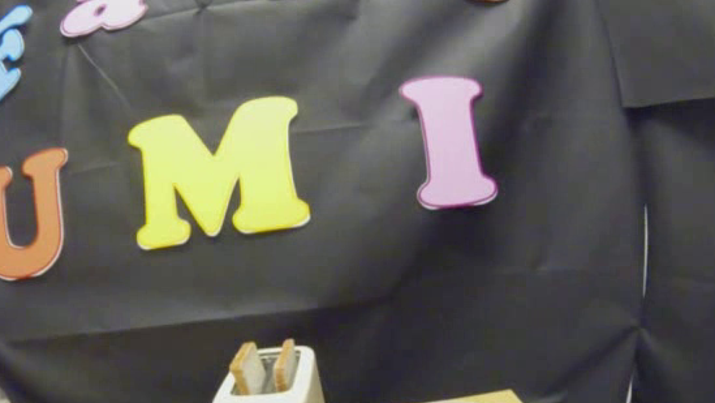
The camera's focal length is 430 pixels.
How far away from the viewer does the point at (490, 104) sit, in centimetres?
88.3
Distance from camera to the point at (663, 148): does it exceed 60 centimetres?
yes
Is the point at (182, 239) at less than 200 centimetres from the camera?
yes
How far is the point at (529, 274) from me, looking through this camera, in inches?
34.0
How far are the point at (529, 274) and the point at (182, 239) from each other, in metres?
0.740
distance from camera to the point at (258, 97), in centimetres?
86.9
